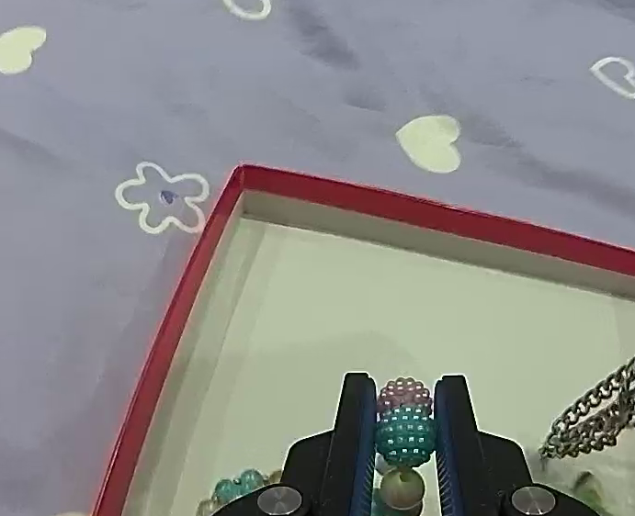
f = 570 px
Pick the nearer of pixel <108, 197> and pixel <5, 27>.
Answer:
pixel <108, 197>
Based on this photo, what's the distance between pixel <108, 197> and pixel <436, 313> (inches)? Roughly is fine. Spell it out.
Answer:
six inches
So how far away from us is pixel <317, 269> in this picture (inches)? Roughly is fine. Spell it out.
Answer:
nine inches
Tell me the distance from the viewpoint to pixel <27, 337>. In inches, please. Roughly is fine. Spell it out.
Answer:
eight inches
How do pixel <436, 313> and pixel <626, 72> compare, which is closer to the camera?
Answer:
pixel <436, 313>
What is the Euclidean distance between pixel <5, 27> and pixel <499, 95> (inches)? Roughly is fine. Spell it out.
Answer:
twelve inches
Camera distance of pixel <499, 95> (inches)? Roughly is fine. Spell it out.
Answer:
twelve inches
